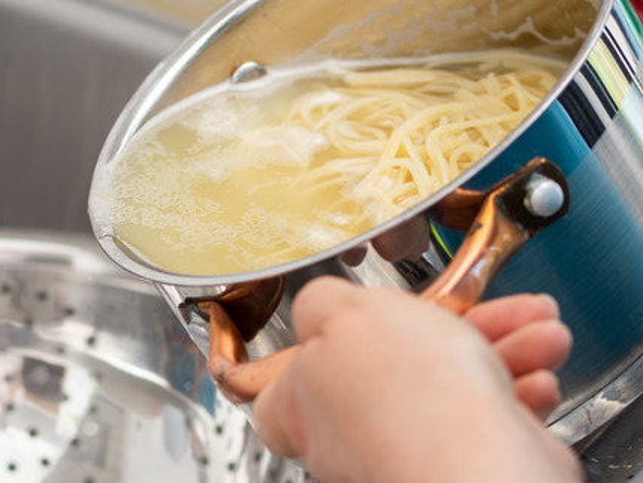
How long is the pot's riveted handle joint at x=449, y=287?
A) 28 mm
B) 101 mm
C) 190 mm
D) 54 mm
B
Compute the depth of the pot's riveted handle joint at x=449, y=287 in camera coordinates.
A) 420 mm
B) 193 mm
A
